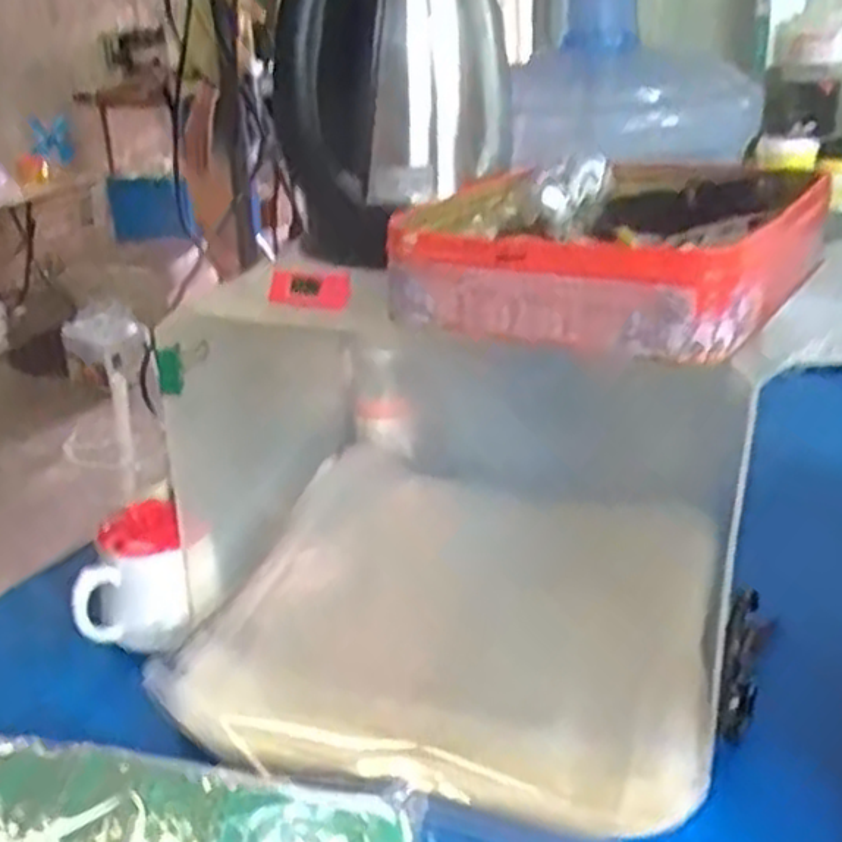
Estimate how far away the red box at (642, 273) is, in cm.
60.2
